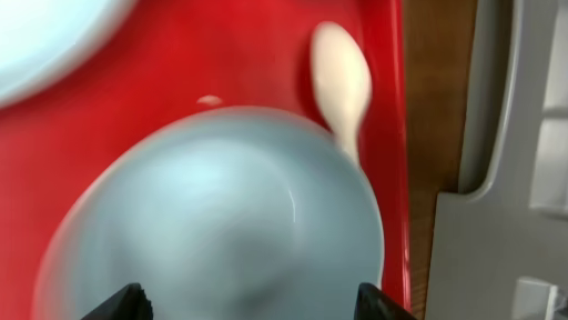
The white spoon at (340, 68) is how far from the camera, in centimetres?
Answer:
Approx. 18.0 centimetres
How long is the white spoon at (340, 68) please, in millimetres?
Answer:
Approx. 67 millimetres
